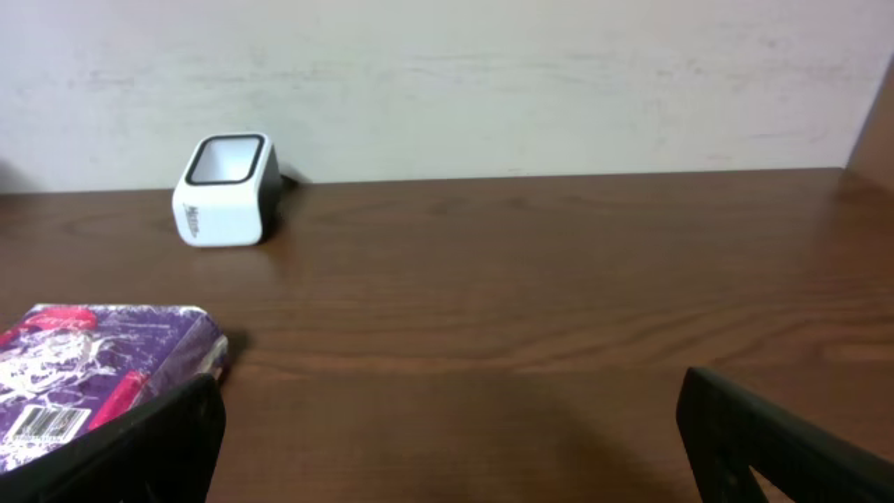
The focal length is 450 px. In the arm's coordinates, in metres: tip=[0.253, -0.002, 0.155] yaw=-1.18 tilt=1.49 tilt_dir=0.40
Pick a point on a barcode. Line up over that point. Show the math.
Barcode: at (48, 425)
Where the gripper would land: below the picture
Error right in the picture ≈ -0.202 m
Error up in the picture ≈ 0.084 m
Picture right, in the arm's axes = (cos(yaw), sin(yaw)) = (cos(-1.18), sin(-1.18)) = (0.381, -0.925)
Picture up, in the arm's axes = (-sin(yaw), cos(yaw)) = (0.925, 0.381)
Move = error right × picture right + error up × picture up = -0.202 × (0.381, -0.925) + 0.084 × (0.925, 0.381) = (0.001, 0.219) m
Goal = tip + move = (0.253, -0.002) + (0.001, 0.219) = (0.254, 0.217) m
Distance to move = √(0.001² + 0.219²) = 0.219 m
Lined up before moving (within 0.02 m)? 0.219 ≥ 0.02, so no
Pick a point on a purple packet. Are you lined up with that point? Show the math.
Purple packet: at (94, 358)
Where the gripper would land: below the picture
Error right in the picture ≈ -0.206 m
Error up in the picture ≈ 0.126 m
Picture right, in the arm's axes = (cos(yaw), sin(yaw)) = (cos(-1.18), sin(-1.18)) = (0.381, -0.925)
Picture up, in the arm's axes = (-sin(yaw), cos(yaw)) = (0.925, 0.381)
Move = error right × picture right + error up × picture up = -0.206 × (0.381, -0.925) + 0.126 × (0.925, 0.381) = (0.038, 0.239) m
Goal = tip + move = (0.253, -0.002) + (0.038, 0.239) = (0.291, 0.237) m
Distance to move = √(0.038² + 0.239²) = 0.242 m
Lined up (within 0.02 m)? 0.242 ≥ 0.02, so no
